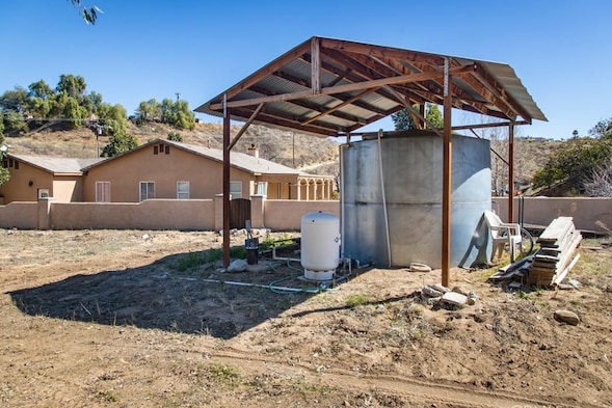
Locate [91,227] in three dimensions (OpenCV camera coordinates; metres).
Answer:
(-8.74, 0.97, 17.06)

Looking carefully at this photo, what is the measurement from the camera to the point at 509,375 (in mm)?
3873

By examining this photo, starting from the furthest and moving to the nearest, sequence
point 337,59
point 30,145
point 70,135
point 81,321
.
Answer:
point 70,135
point 30,145
point 337,59
point 81,321

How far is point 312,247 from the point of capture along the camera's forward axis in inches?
287

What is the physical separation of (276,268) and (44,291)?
4.20 meters

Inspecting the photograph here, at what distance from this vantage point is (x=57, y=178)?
902 inches

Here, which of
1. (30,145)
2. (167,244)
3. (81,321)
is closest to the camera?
(81,321)

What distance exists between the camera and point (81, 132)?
5194 centimetres

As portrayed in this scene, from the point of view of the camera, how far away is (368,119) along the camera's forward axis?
445 inches

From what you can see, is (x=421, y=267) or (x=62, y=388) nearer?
(x=62, y=388)

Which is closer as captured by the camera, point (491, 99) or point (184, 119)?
point (491, 99)

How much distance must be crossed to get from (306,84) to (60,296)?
233 inches

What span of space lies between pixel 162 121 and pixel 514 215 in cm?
5778

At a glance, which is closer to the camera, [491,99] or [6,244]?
[491,99]

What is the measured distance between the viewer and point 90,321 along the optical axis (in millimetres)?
5615

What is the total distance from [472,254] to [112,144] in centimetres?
3580

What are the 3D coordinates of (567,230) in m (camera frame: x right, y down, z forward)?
(5.10, 0.52, 8.29)

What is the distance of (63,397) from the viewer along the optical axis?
3.59m

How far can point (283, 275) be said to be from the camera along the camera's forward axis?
8.01m

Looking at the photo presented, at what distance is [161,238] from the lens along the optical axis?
14.3m

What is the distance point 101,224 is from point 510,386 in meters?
16.8

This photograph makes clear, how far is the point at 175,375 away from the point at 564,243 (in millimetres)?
6966

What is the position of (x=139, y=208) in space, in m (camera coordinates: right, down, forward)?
(-6.62, 0.16, 16.66)
